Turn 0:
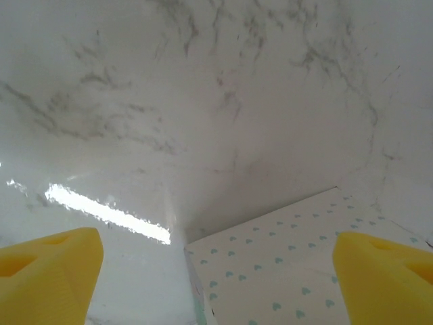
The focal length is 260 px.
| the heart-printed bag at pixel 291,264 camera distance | 127 mm. |
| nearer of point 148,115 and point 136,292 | Point 148,115. |
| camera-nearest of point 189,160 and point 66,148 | Point 66,148. |
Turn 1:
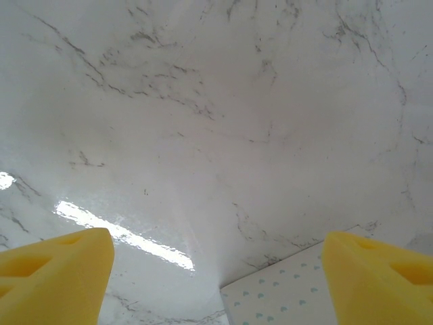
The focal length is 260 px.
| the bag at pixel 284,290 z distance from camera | 159 mm. |
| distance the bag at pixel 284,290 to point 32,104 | 164 mm. |
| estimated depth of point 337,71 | 149 mm. |
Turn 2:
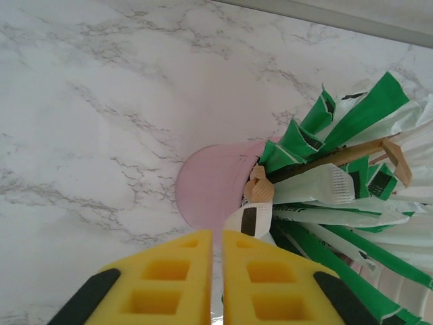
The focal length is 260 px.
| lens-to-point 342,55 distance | 377 mm. |
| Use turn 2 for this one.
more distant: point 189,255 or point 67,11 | Point 67,11. |
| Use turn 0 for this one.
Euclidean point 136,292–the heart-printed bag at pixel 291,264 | 95 mm. |
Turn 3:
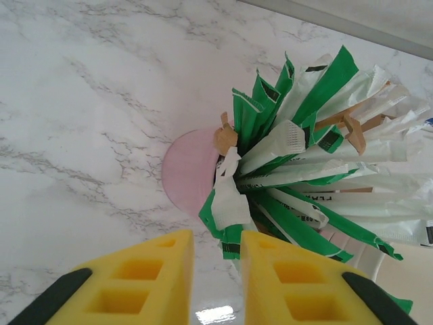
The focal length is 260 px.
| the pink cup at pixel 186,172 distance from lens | 223 mm. |
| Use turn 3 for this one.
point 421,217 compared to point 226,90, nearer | Point 421,217. |
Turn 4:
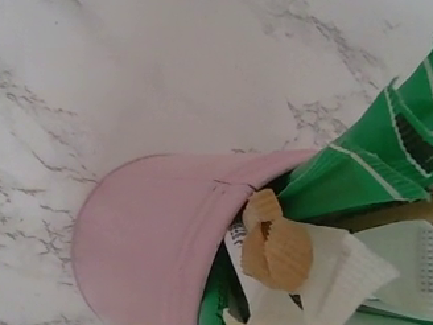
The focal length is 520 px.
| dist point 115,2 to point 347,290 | 237 mm. |
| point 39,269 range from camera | 261 mm. |
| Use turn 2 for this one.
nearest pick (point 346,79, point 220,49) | Point 220,49. |
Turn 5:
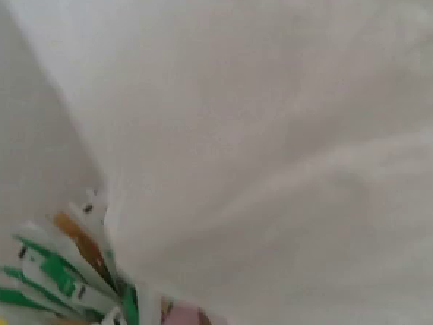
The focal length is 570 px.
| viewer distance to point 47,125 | 669 mm. |
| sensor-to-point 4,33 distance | 602 mm. |
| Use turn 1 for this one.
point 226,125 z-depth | 138 mm. |
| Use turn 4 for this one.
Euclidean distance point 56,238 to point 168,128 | 87 mm. |
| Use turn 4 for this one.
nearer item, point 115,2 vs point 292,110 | Point 115,2. |
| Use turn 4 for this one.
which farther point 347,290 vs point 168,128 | Point 168,128. |
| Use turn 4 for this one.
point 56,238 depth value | 265 mm. |
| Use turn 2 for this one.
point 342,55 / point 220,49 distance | 191 mm. |
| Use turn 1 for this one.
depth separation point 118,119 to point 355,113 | 40 mm. |
